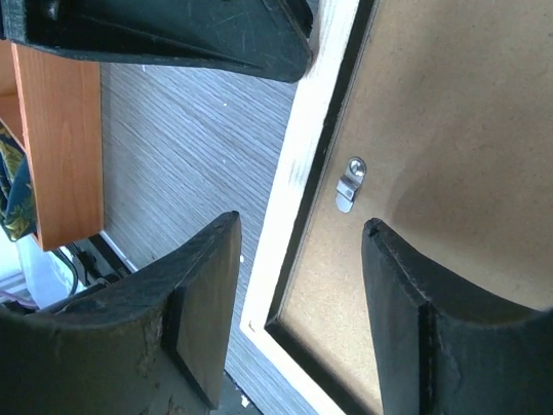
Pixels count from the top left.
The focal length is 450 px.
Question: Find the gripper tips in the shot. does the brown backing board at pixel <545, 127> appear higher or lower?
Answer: Higher

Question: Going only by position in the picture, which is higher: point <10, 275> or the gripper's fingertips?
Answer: The gripper's fingertips

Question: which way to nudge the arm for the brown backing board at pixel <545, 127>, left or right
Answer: Right

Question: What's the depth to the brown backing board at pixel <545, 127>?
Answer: 118 millimetres

